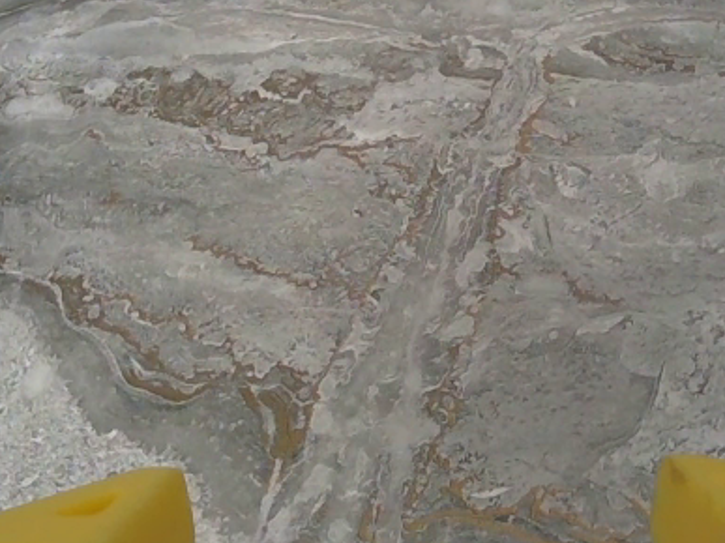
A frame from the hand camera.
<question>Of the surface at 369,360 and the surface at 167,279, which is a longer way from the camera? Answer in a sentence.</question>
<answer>Looking at the surface at 369,360 and the surface at 167,279, the one further back is the surface at 167,279.</answer>
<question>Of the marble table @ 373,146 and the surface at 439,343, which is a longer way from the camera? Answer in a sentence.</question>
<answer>Looking at the marble table @ 373,146 and the surface at 439,343, the one further back is the marble table @ 373,146.</answer>
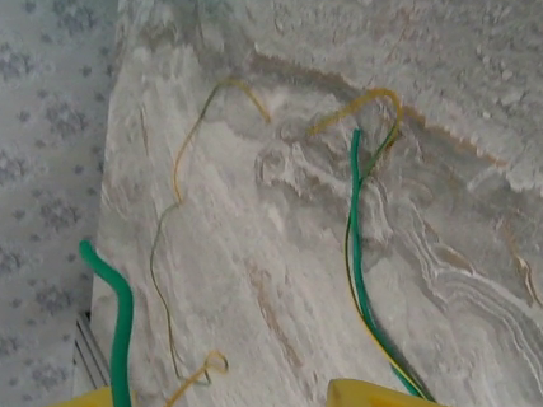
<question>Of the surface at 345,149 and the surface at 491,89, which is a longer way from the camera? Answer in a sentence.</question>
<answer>Looking at the surface at 345,149 and the surface at 491,89, the one further back is the surface at 345,149.</answer>
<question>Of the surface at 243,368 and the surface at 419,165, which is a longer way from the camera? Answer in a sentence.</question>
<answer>Looking at the surface at 243,368 and the surface at 419,165, the one further back is the surface at 243,368.</answer>
